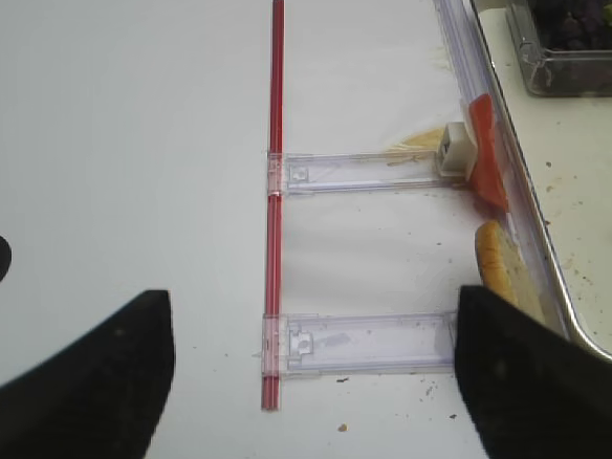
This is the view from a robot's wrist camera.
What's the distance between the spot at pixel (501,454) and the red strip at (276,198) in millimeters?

293

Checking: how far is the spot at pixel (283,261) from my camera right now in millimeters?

356

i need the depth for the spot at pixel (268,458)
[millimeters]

293

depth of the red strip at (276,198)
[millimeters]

380

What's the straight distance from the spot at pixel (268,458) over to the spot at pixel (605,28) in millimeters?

411

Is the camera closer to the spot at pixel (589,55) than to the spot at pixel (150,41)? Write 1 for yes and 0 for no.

1

